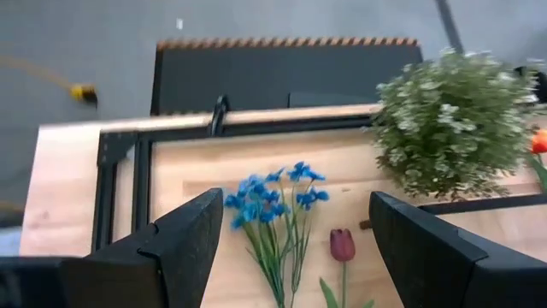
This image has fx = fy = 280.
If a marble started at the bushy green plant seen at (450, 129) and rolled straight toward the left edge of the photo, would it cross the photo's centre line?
yes

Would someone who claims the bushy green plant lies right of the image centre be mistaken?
no

